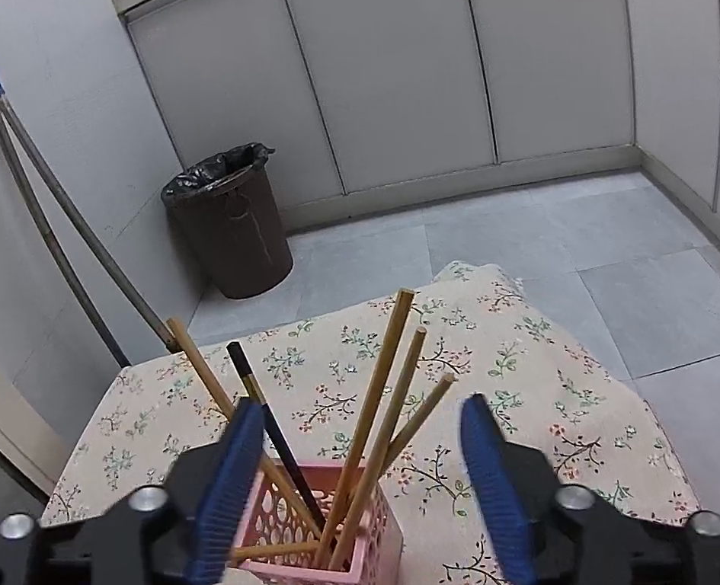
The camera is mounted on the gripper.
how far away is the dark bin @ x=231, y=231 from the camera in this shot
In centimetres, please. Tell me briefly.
100.0cm from the camera.
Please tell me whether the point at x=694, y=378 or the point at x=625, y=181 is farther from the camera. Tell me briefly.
The point at x=625, y=181.
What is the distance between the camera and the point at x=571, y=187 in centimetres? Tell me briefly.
114.4cm from the camera.
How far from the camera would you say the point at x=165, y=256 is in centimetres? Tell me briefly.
It's roughly 103.8cm from the lens.
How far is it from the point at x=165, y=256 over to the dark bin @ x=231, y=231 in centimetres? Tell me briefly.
Roughly 18.5cm in a straight line.
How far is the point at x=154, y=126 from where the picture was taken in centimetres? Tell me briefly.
Its depth is about 104.2cm.
